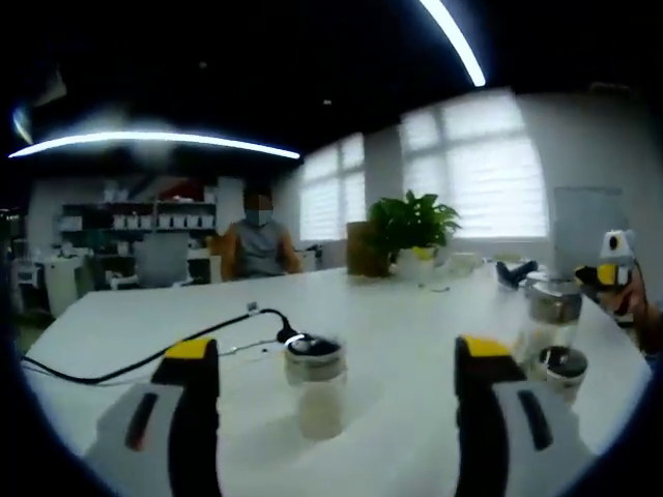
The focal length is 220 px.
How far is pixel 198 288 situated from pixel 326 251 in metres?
3.08

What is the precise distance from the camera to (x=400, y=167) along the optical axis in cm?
266.2

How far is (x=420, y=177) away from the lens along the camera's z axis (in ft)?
8.05

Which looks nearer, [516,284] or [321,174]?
[516,284]

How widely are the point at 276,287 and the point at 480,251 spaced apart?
208.3 cm

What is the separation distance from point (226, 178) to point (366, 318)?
17.326 feet

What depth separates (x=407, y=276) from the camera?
813 millimetres

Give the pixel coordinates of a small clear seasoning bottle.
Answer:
(314, 383)

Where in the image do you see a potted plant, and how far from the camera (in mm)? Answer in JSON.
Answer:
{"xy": [412, 223], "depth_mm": 815}

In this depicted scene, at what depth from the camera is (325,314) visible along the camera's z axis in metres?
0.46

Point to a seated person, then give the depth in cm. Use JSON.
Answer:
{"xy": [259, 243], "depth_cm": 150.6}

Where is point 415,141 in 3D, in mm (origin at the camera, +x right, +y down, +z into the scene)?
(1023, -1366, 2457)

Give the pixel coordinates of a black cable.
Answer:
(133, 367)

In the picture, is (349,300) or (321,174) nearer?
(349,300)

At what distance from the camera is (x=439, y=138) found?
7.244ft

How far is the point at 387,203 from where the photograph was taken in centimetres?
85.7

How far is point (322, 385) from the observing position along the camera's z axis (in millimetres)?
123

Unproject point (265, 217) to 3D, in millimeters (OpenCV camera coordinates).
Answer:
(-532, -206, 1528)

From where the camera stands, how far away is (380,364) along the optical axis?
0.25 metres

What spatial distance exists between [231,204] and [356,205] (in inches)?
124.00

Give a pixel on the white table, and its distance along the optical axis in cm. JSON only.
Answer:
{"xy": [414, 331], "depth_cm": 34.4}

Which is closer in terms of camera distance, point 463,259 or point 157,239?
point 463,259
